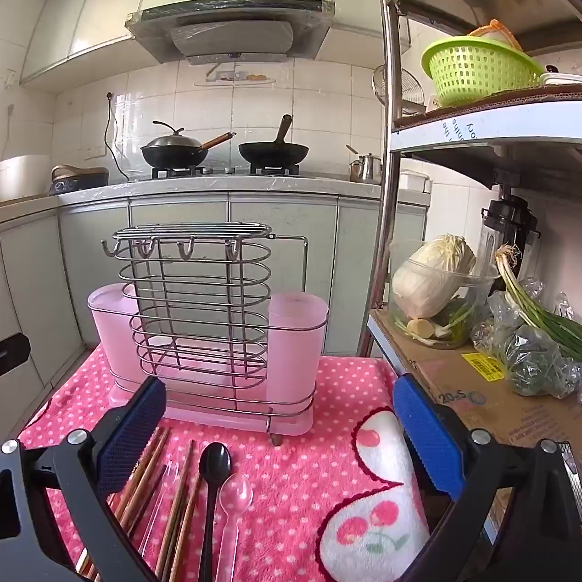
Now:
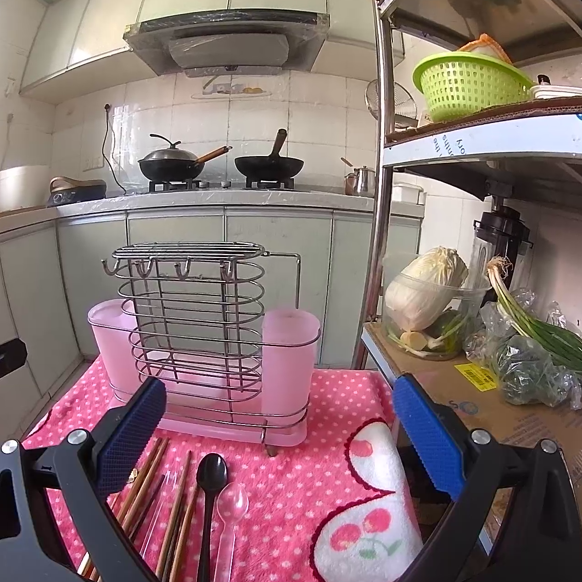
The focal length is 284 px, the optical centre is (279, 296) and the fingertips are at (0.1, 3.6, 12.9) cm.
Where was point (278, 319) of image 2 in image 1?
[284, 303]
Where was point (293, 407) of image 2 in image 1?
[299, 394]
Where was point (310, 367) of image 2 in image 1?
[316, 354]
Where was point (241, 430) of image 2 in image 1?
[245, 418]
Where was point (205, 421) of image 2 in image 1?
[208, 409]
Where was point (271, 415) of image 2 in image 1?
[277, 403]
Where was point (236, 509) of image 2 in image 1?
[239, 501]
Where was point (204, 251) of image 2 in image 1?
[208, 231]
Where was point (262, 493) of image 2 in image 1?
[266, 484]
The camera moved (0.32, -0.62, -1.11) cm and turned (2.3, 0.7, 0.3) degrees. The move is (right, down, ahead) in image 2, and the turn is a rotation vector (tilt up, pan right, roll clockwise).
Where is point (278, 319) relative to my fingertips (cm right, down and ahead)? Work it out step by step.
Same point in image 1: (284, 303)
Lens distortion: small
With the camera's turn undone = (284, 303) rotated by (-2.3, -0.7, -0.3) degrees = (281, 314)
Parallax in y = 314 - 319 = -5 px, too small to triangulate
Depth by eye ≈ 28.9 cm
Right of the camera = (x - centre x) * depth / focal length = (278 - 279) * 28.9 / 284 = -0.1 cm
Down from the camera = (y - centre y) * depth / focal length = (319 - 296) * 28.9 / 284 = 2.3 cm
From the fingertips = (right, down, depth) - fingertips = (-0.1, 2.3, 28.9) - (0.1, 3.6, 12.9) = (-0.2, -1.3, 16.0) cm
Between the fingers? no
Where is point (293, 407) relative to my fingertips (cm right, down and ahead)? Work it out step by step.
Same point in image 1: (299, 394)
Lens distortion: small
With the camera's turn undone = (299, 394) rotated by (-2.3, -0.7, -0.3) degrees = (296, 407)
Parallax in x = 296 - 293 = 3 px, too small to triangulate
Depth by eye ≈ 30.5 cm
Right of the camera ≈ 1.6 cm
Down from the camera ≈ 12.6 cm
From the fingertips = (right, down, depth) - fingertips = (1.6, 12.6, 30.5) - (0.1, 3.6, 12.9) = (1.5, 9.0, 17.6) cm
Between the fingers? no
